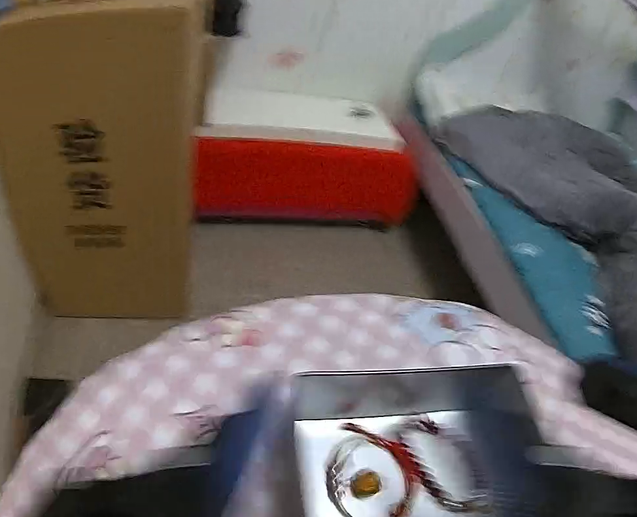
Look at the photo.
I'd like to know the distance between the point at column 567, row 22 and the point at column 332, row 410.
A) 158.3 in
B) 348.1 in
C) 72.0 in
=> C
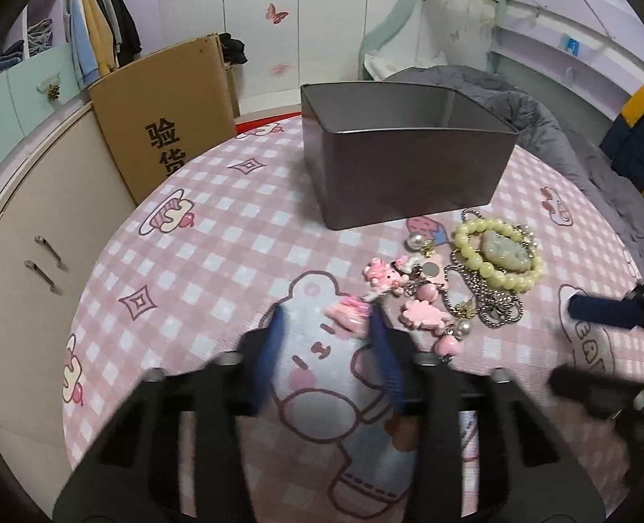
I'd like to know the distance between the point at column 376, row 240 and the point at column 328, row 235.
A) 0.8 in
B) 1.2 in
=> B
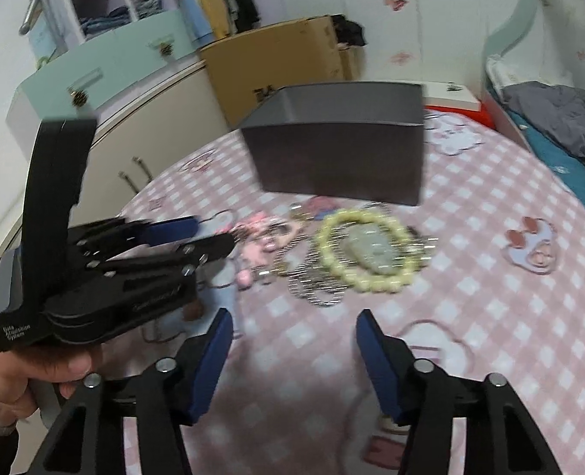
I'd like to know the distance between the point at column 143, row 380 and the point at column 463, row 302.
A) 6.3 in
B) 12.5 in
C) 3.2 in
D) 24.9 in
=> A
